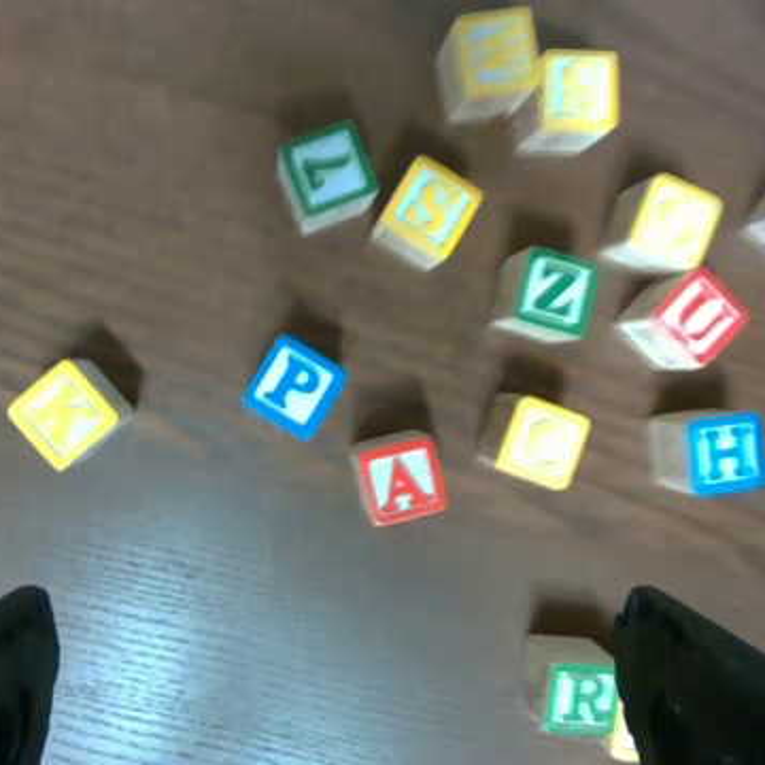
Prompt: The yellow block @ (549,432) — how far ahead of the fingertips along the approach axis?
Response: 16.2 cm

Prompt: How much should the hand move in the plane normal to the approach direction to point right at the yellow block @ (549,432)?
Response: 8.5 cm to the right, then 6.3 cm down

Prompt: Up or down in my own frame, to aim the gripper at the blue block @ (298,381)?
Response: down

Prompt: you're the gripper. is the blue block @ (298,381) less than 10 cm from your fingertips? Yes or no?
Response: no

